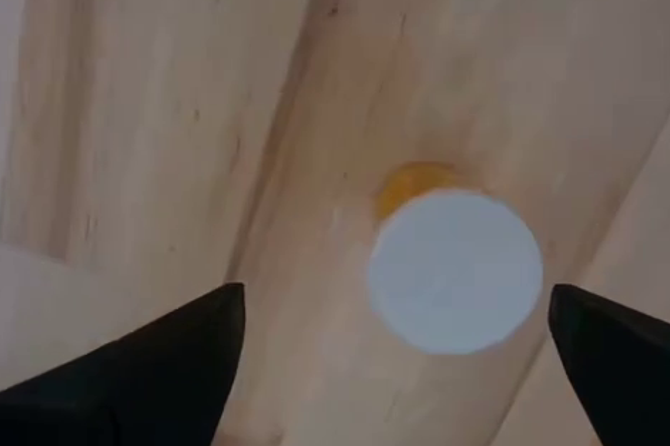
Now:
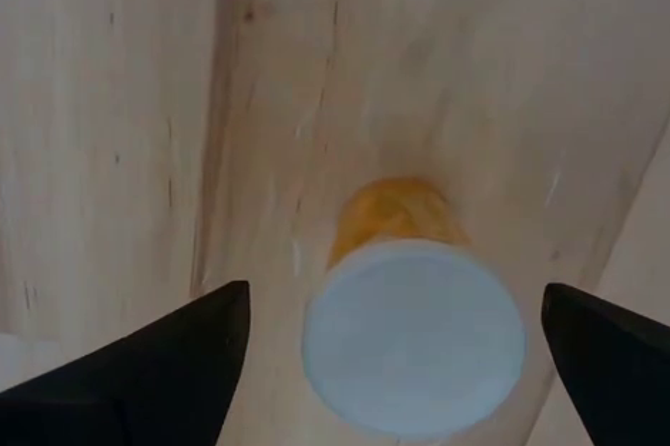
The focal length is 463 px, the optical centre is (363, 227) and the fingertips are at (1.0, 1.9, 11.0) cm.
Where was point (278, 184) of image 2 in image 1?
[330, 157]
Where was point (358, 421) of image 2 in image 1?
[402, 333]
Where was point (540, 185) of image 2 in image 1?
[546, 183]
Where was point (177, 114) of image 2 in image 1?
[256, 84]
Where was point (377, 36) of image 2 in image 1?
[432, 44]
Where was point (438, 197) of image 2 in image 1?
[464, 181]
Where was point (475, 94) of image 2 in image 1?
[503, 102]
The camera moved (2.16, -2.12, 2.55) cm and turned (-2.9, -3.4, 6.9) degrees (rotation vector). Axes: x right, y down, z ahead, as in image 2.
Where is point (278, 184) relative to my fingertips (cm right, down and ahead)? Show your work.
Match in image 1: (330, 157)
Lens distortion: small
With the camera's turn undone = (330, 157) rotated by (2.9, 3.4, -6.9) degrees = (348, 136)
Disparity in x = 348 − 278 = 70 px
Pixels from centre = 348 − 363 = -15 px
Depth = (focal length × move right − pixels from centre × move ahead) / disparity = (463 × 2.16 − (-15) × 2.55) / 70 = (1000.08 − (-38.25)) / 70 = 1038.33 / 70 = 14.8 cm
Right of the camera = (x − centre x) × depth / focal length = (278 − 363) × 14.8 / 463 = -2.7 cm
Down from the camera = (y − centre y) × depth / focal length = (184 − 227) × 14.8 / 463 = -1.4 cm
Offset = (right, down, depth) − fingertips = (-2.7, -1.4, 14.8) − (1.0, 1.9, 11.0) = (-3.7, -3.3, 3.8) cm
Would closing now pinch that exact spot? no
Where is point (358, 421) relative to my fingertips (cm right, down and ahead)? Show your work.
Match in image 1: (402, 333)
Lens distortion: small
With the camera's turn undone = (402, 333) rotated by (2.9, 3.4, -6.9) degrees = (440, 302)
Disparity in y = 302 − 421 = -119 px
Pixels from centre = 302 − 227 = 75 px
Depth = (focal length × move down − pixels from centre × move ahead) / disparity = (463 × (-2.12) − 75 × 2.55) / (-119) = (-981.56 − 191.25) / (-119) = -1172.81 / (-119) = 9.9 cm
Right of the camera = (x − centre x) × depth / focal length = (358 − 363) × 9.9 / 463 = -0.1 cm
Down from the camera = (y − centre y) × depth / focal length = (421 − 227) × 9.9 / 463 = 4.1 cm
Offset = (right, down, depth) − fingertips = (-0.1, 4.1, 9.9) − (1.0, 1.9, 11.0) = (-1.1, 2.2, -1.1) cm
Would closing now pinch that exact spot? maybe
